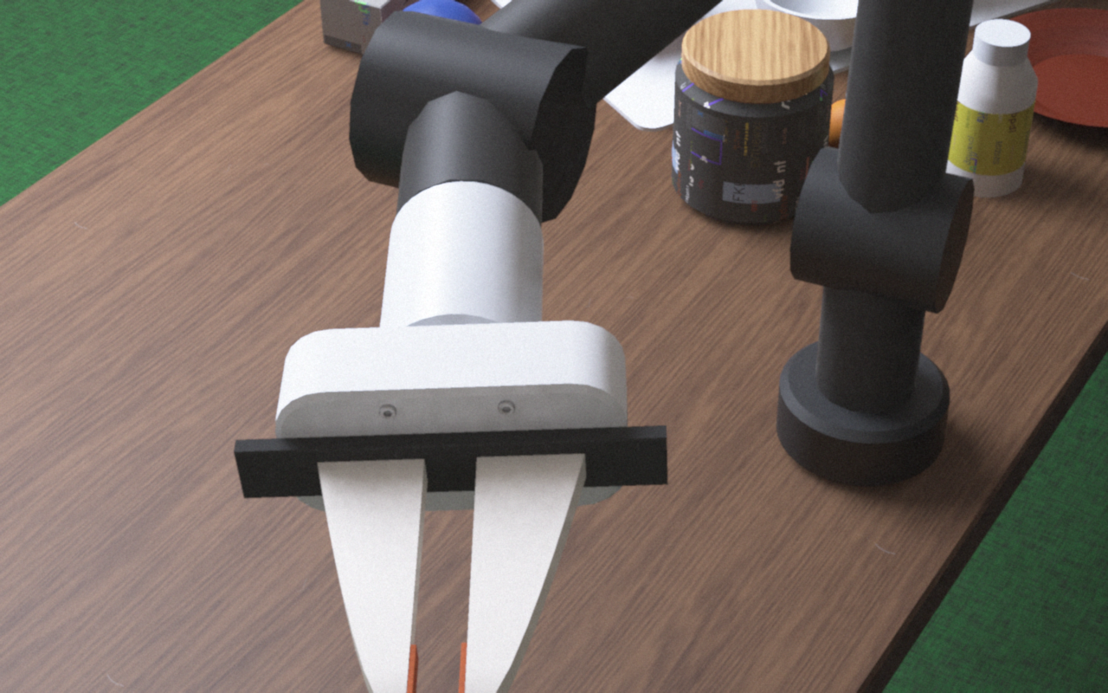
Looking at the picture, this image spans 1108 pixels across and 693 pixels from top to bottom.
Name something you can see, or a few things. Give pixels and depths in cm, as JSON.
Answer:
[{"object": "jar", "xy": [750, 114], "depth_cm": 109.5}]

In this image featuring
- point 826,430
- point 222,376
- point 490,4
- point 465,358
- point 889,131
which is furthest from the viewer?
point 490,4

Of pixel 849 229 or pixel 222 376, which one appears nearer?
pixel 849 229

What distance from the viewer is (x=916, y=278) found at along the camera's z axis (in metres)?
0.895

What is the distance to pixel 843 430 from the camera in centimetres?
95.4

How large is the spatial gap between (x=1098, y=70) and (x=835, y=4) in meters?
0.174

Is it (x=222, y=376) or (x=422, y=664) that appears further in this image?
(x=222, y=376)

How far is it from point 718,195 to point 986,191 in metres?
0.160

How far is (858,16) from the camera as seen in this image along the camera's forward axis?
0.870 meters

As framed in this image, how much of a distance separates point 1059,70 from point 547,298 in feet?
1.292

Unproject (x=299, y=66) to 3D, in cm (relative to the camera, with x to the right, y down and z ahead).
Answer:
(-16.3, -17.9, 128.8)

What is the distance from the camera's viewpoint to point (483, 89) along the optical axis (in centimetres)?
68.5

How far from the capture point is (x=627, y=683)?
34.51 inches

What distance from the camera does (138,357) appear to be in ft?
3.468

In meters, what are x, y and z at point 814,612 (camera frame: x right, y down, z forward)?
(0.117, 0.120, 0.909)

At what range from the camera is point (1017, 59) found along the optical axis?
1120 millimetres

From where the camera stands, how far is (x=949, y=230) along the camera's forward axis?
0.887 meters

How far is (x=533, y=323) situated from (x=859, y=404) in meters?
0.399
